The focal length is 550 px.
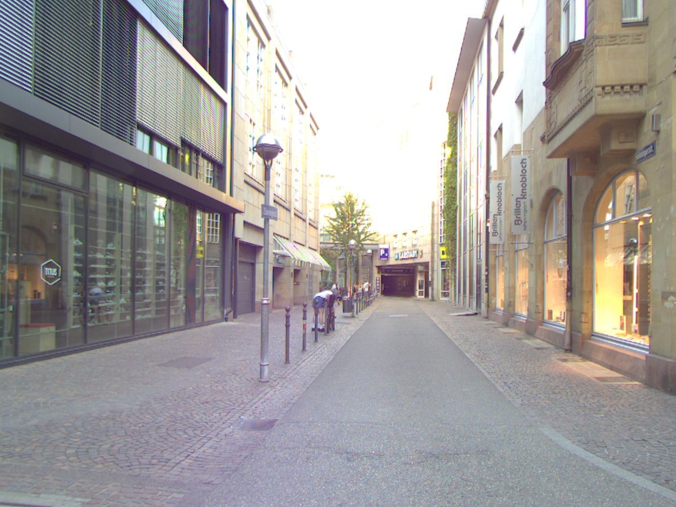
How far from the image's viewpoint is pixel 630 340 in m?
9.32

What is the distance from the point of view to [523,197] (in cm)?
1593

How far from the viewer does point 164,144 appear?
1489cm

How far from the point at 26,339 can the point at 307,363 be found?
17.2ft

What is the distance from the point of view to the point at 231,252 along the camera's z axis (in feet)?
71.9

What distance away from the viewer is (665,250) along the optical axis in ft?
25.3

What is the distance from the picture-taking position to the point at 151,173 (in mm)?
13218

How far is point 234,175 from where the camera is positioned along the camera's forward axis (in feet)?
70.5

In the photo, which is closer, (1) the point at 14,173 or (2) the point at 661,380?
(2) the point at 661,380

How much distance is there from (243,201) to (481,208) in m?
10.2

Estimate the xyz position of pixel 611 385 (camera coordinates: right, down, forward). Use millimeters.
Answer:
(3835, 1781, 7930)

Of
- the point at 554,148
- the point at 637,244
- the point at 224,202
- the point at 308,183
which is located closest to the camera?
the point at 637,244

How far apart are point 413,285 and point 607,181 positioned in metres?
47.0

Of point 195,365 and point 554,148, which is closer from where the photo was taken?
point 195,365

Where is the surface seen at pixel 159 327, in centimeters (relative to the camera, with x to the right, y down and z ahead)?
(-474, 190, 1437)

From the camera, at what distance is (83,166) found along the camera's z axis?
11.0m

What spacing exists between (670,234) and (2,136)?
34.2ft

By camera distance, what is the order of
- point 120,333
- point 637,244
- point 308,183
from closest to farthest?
point 637,244 < point 120,333 < point 308,183

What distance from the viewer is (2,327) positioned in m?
10.8

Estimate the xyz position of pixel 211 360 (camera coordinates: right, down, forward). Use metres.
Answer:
(-2.29, 1.86, 9.82)

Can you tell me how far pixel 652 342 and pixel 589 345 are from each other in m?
2.68

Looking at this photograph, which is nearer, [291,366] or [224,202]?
[291,366]

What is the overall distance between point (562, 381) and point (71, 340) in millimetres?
8880
